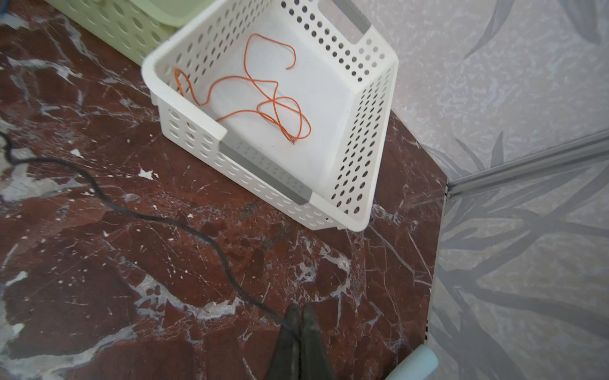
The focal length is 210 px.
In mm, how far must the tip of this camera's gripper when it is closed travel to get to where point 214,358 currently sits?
143

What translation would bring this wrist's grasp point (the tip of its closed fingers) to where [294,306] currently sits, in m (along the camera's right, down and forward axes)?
(-0.004, 0.066, 0.138)

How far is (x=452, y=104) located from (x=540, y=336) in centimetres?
37.5

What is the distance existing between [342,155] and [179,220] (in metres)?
0.221

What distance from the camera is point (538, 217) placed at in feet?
1.228

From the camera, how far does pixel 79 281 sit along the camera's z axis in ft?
0.516

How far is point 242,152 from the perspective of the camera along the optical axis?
15.8 centimetres

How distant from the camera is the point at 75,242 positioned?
16.2 cm

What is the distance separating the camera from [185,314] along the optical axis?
18.3 cm

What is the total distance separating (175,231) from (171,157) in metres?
0.069

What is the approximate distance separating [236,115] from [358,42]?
9.01 inches

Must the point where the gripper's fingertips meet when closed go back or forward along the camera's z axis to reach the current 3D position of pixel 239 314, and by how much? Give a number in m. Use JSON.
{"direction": "forward", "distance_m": 0.108}

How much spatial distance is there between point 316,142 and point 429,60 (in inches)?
11.35

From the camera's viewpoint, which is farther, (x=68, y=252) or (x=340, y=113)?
(x=340, y=113)

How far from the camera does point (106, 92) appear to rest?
198 millimetres

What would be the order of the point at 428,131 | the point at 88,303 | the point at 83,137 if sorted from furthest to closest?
the point at 428,131 > the point at 83,137 > the point at 88,303

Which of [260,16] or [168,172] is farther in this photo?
[260,16]

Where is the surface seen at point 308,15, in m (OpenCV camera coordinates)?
(0.017, -0.252, 0.328)

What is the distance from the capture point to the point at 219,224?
0.710ft

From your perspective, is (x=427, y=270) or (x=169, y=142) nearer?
(x=169, y=142)

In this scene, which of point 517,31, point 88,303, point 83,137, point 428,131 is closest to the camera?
point 88,303

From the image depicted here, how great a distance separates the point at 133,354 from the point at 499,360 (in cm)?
44.8

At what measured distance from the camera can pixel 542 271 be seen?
0.326 metres

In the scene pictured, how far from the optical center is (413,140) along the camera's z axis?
0.457m

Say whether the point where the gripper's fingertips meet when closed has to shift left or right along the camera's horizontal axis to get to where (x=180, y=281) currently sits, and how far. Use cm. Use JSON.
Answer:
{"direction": "left", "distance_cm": 10.4}

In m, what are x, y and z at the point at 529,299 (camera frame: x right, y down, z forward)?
(0.347, 0.150, 0.318)

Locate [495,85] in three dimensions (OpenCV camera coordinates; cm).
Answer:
(35.4, -17.6, 38.0)
